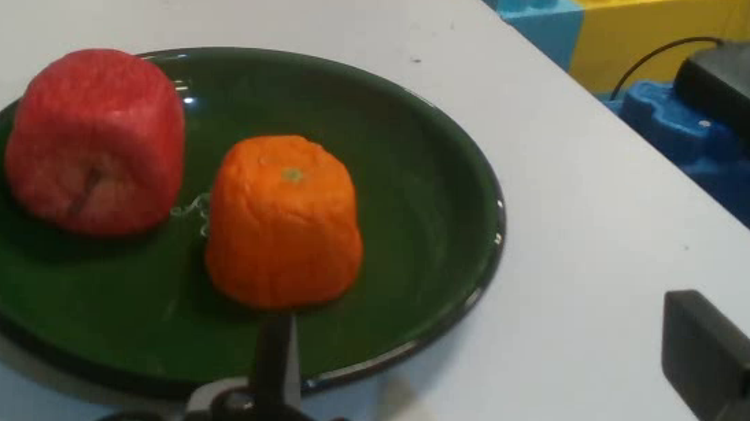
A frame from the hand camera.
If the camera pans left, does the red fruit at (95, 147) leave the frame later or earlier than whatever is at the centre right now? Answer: later
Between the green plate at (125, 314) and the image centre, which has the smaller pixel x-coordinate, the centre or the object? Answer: the object
